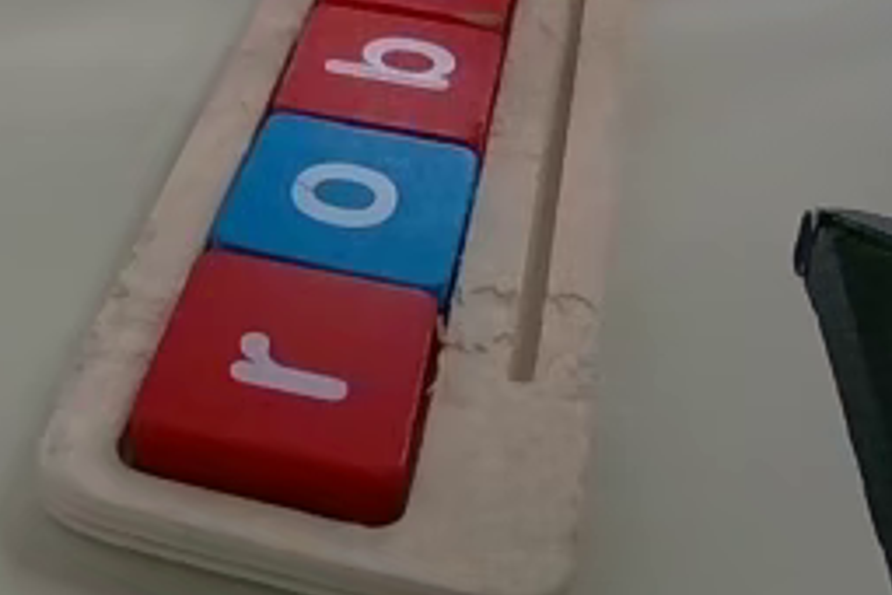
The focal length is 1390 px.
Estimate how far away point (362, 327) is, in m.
0.171
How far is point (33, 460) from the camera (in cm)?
16.4
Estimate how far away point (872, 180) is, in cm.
20.5
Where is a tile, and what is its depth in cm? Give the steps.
Pixel: (285, 386)
Opposite edges: (154, 361), (418, 413)
Span in pixels = √((418 - 154)² + (413 - 361)²) = 269 px
True span ≈ 3.2 cm
Depth = focal length · true span / span in pixels = 1390 · 3.2 / 269 = 16.5 cm
